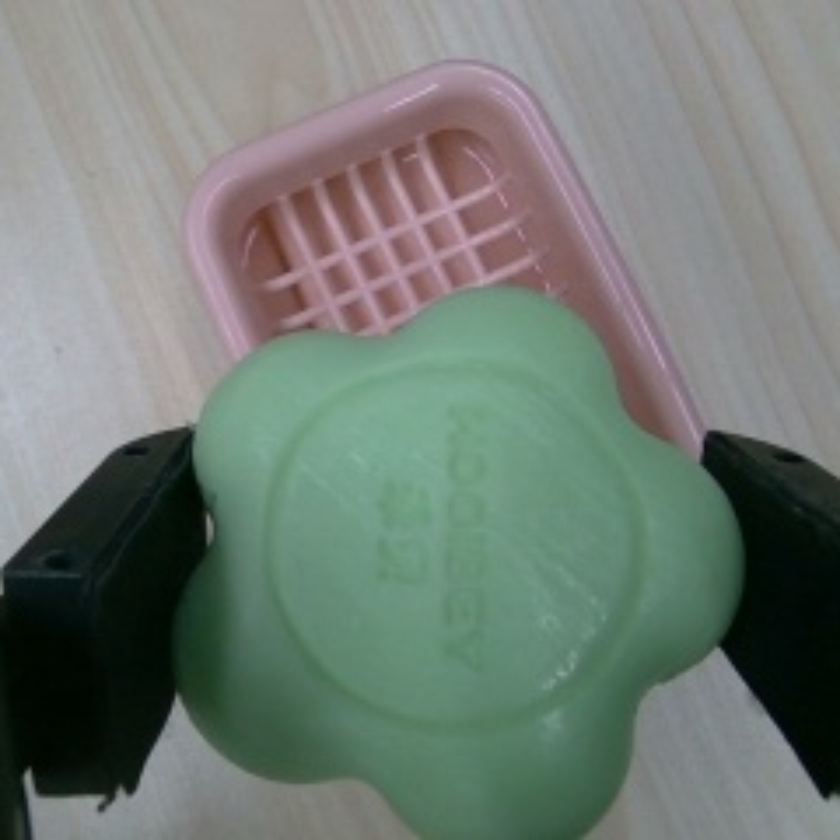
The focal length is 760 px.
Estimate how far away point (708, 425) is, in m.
0.19
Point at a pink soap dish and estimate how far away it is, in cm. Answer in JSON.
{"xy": [407, 201], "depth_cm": 17.7}
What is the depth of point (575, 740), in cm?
6.8
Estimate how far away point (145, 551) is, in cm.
7.4
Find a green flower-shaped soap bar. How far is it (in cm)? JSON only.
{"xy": [470, 572], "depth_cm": 7.0}
